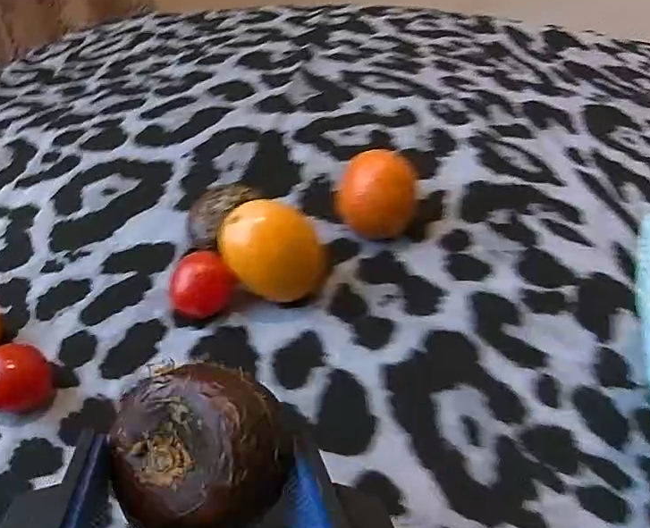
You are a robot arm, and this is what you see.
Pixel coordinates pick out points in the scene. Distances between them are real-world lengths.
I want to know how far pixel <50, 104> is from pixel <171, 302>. 26.5 centimeters.
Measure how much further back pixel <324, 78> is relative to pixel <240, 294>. 14.8 centimeters.
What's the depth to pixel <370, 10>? 49.1 centimeters.
